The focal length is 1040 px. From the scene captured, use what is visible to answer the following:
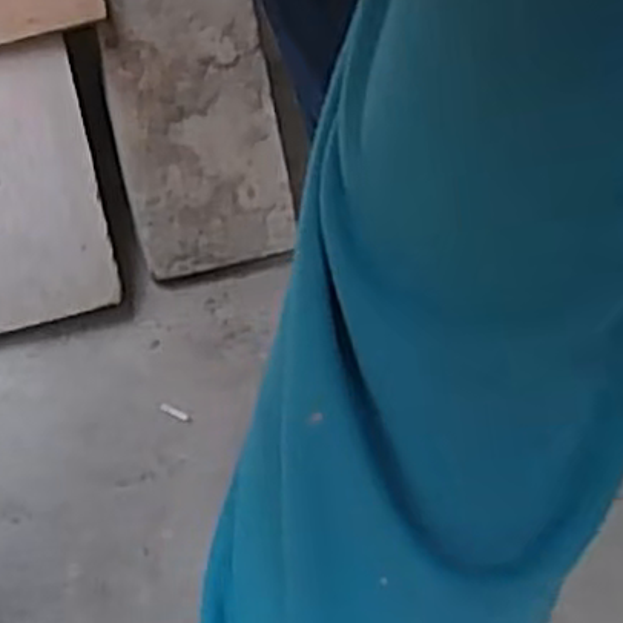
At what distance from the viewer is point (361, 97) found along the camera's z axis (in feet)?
0.81

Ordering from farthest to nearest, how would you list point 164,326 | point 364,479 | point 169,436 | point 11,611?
1. point 164,326
2. point 169,436
3. point 11,611
4. point 364,479

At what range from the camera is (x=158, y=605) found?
943 mm

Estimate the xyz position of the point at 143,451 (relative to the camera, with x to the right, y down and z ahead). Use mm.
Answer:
(-174, 144, 1087)

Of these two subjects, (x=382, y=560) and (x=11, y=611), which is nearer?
(x=382, y=560)

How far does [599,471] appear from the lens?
0.28m

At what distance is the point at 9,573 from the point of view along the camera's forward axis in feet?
3.12

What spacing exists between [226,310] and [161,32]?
345 millimetres

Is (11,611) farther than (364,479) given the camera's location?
Yes

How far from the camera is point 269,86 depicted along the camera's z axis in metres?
1.26

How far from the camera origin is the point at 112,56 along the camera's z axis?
1.20 metres

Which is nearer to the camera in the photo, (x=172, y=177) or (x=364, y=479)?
(x=364, y=479)

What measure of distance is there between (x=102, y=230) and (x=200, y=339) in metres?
0.17

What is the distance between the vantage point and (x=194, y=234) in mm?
1287

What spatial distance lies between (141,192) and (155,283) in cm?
12.3

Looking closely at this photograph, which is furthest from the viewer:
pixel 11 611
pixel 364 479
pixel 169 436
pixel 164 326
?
pixel 164 326

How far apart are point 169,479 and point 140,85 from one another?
1.540 feet

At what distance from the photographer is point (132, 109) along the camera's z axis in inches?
48.14

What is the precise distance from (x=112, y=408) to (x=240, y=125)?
15.08 inches

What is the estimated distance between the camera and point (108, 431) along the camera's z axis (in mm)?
1111

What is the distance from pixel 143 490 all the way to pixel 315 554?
79.0 cm

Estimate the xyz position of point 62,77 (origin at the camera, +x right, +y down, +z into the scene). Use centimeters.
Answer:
(-29.1, -27.2, 117.5)

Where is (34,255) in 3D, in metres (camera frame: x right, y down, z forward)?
(-0.318, -0.062, 1.173)
